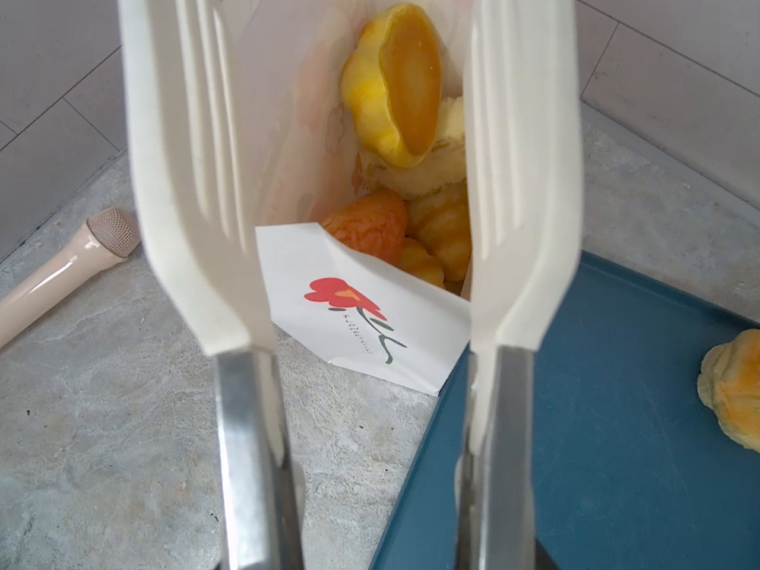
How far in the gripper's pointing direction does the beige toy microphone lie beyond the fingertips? 12.7 in
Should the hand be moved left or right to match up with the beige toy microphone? left
